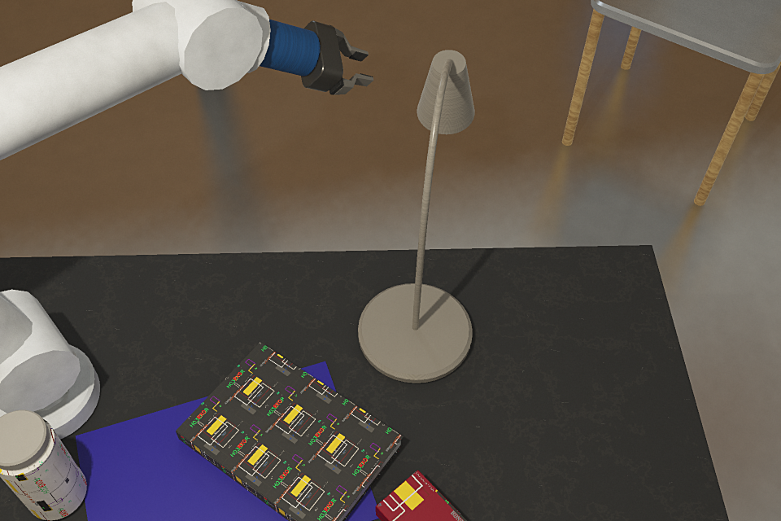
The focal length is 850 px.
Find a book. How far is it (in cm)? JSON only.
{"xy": [290, 439], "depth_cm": 103.1}
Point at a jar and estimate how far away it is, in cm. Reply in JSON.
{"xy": [39, 466], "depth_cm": 89.2}
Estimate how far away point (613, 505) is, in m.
1.012
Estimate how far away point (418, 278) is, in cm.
105.2
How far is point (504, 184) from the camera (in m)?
2.228
